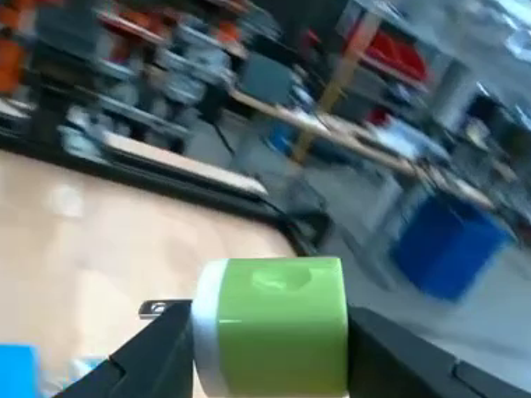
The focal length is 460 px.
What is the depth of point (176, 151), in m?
2.35
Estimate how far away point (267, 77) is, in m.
2.19
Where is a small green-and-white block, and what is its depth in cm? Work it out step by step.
Pixel: (271, 326)
Endpoints: (269, 259), (269, 397)
Span in pixels = 397 - 259 = 138 px
Real span ≈ 3.0 cm
Depth = focal length · real span / span in pixels = 460 · 3.0 / 138 = 10.0 cm
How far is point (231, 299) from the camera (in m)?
0.10
